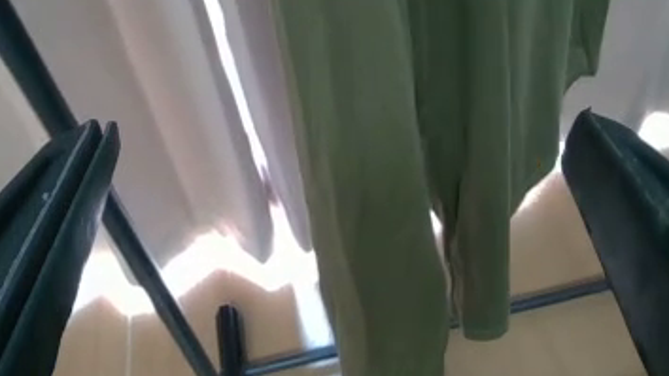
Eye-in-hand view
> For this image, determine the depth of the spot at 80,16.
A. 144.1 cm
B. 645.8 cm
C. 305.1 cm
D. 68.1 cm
D. 68.1 cm
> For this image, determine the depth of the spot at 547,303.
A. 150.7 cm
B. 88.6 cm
B. 88.6 cm
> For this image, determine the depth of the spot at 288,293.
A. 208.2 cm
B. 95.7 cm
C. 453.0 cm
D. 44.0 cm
B. 95.7 cm
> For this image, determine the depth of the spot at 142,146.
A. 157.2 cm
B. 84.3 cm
B. 84.3 cm
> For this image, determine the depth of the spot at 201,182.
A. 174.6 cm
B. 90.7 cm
B. 90.7 cm
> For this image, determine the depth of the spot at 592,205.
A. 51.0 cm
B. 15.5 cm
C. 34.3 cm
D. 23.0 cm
B. 15.5 cm
